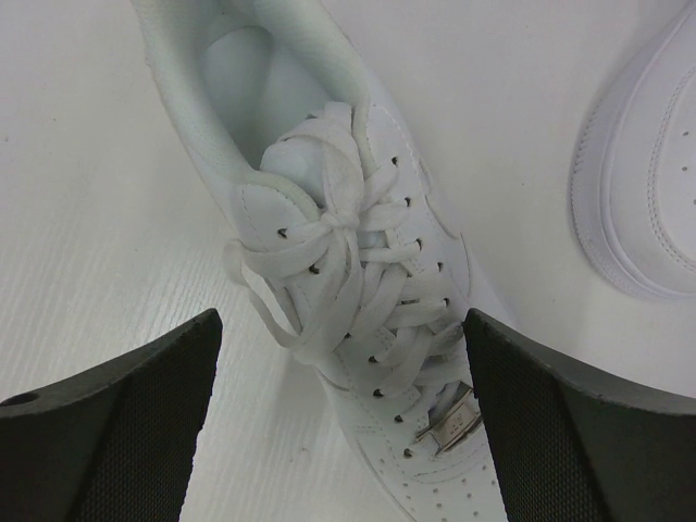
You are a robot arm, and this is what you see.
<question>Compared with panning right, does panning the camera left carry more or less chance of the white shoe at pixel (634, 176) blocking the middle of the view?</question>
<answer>less</answer>
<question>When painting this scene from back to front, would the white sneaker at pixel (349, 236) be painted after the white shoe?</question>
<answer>yes</answer>
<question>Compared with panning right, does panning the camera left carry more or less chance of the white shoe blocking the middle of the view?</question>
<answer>less</answer>
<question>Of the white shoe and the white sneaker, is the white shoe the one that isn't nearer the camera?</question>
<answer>yes</answer>
